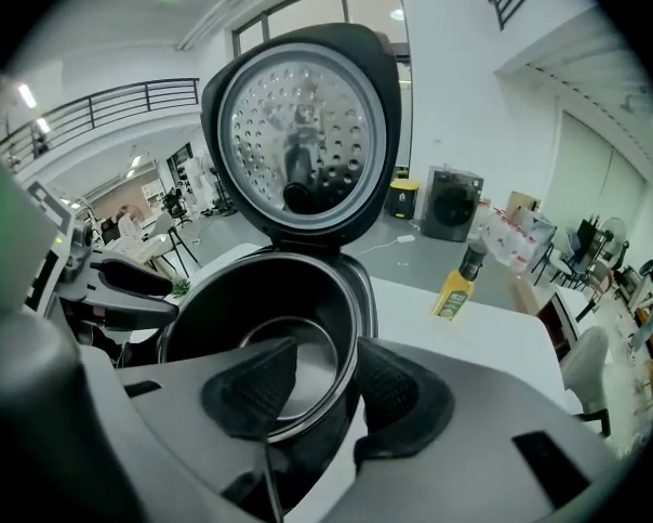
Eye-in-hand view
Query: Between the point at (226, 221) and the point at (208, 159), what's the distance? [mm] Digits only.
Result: 1636
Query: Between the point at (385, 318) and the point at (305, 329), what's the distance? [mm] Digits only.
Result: 183
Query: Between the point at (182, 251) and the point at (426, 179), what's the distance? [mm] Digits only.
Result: 4133
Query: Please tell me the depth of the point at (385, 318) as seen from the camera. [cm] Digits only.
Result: 35.1
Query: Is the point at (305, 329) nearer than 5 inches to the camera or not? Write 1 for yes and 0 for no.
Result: 0
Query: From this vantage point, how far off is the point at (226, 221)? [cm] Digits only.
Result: 298.3
